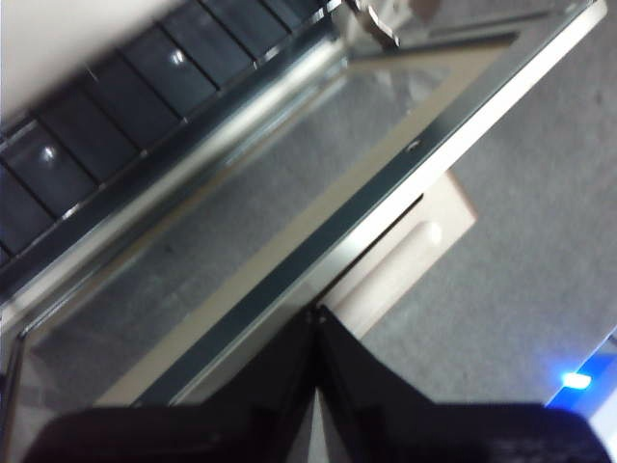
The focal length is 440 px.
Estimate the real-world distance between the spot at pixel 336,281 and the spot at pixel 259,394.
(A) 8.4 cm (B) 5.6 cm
B
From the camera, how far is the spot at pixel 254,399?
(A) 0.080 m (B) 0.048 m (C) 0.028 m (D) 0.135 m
A
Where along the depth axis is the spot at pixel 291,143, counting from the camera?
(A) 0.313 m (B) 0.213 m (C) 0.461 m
A
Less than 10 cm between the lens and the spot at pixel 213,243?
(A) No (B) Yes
A
